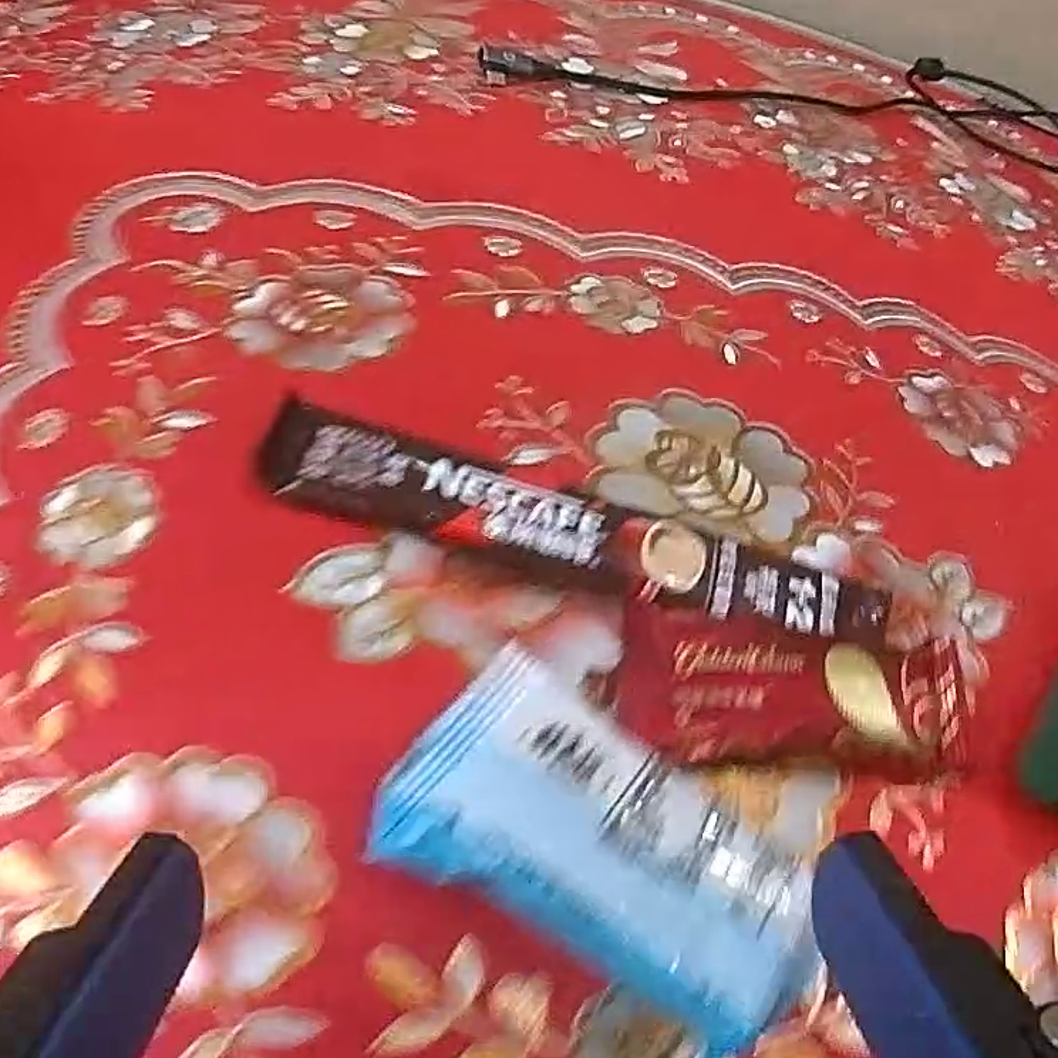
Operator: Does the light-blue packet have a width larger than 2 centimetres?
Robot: yes
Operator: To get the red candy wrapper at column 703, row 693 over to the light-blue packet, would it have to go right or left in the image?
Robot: left
